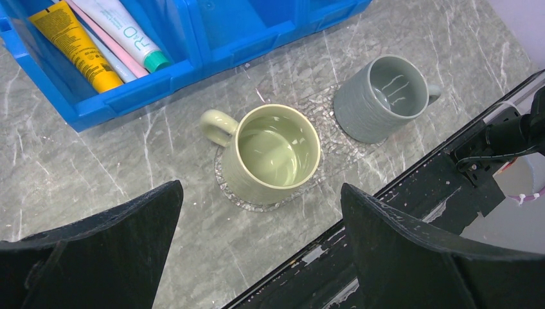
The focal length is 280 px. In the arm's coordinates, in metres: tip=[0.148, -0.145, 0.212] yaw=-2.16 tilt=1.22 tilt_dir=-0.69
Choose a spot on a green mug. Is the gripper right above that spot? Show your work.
Green mug: pixel (273, 151)
Spot straight below the gripper: (219, 221)
Error right in the picture ≈ 0.064 m
Error up in the picture ≈ 0.092 m
Picture right, in the arm's axes = (cos(yaw), sin(yaw)) = (cos(-2.16), sin(-2.16)) = (-0.556, -0.831)
Picture up, in the arm's axes = (-sin(yaw), cos(yaw)) = (0.831, -0.556)
Move = error right · picture right + error up · picture up = 0.064 · (-0.556, -0.831) + 0.092 · (0.831, -0.556) = (0.041, -0.104) m
Target = tip + move = (0.148, -0.145) + (0.041, -0.104) = (0.189, -0.249) m
Length of the move = √(0.041² + (-0.104)²) = 0.112 m
Lined up (within 0.02 m)? 0.112 ≥ 0.02, so no
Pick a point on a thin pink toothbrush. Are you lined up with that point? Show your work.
Thin pink toothbrush: pixel (110, 42)
Spot straight below the gripper: (219, 221)
Error right in the picture ≈ -0.153 m
Error up in the picture ≈ 0.211 m
Picture right, in the arm's axes = (cos(yaw), sin(yaw)) = (cos(-2.16), sin(-2.16)) = (-0.556, -0.831)
Picture up, in the arm's axes = (-sin(yaw), cos(yaw)) = (0.831, -0.556)
Move = error right · picture right + error up · picture up = -0.153 · (-0.556, -0.831) + 0.211 · (0.831, -0.556) = (0.260, 0.010) m
Target = tip + move = (0.148, -0.145) + (0.260, 0.010) = (0.408, -0.135) m
Length of the move = √(0.260² + 0.010²) = 0.260 m
Lined up (within 0.02 m)? 0.260 ≥ 0.02, so no
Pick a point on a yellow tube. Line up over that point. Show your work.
Yellow tube: pixel (74, 46)
Spot straight below the gripper: (219, 221)
Error right in the picture ≈ -0.183 m
Error up in the picture ≈ 0.187 m
Picture right, in the arm's axes = (cos(yaw), sin(yaw)) = (cos(-2.16), sin(-2.16)) = (-0.556, -0.831)
Picture up, in the arm's axes = (-sin(yaw), cos(yaw)) = (0.831, -0.556)
Move = error right · picture right + error up · picture up = -0.183 · (-0.556, -0.831) + 0.187 · (0.831, -0.556) = (0.257, 0.048) m
Target = tip + move = (0.148, -0.145) + (0.257, 0.048) = (0.405, -0.097) m
Length of the move = √(0.257² + 0.048²) = 0.261 m
Lined up already (within 0.02 m)? 0.261 ≥ 0.02, so no
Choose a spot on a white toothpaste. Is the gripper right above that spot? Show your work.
White toothpaste: pixel (122, 29)
Spot straight below the gripper: (219, 221)
Error right in the picture ≈ -0.137 m
Error up in the picture ≈ 0.220 m
Picture right, in the arm's axes = (cos(yaw), sin(yaw)) = (cos(-2.16), sin(-2.16)) = (-0.556, -0.831)
Picture up, in the arm's axes = (-sin(yaw), cos(yaw)) = (0.831, -0.556)
Move = error right · picture right + error up · picture up = -0.137 · (-0.556, -0.831) + 0.220 · (0.831, -0.556) = (0.259, -0.008) m
Target = tip + move = (0.148, -0.145) + (0.259, -0.008) = (0.407, -0.153) m
Length of the move = √(0.259² + (-0.008)²) = 0.259 m
Lined up (within 0.02 m)? 0.259 ≥ 0.02, so no
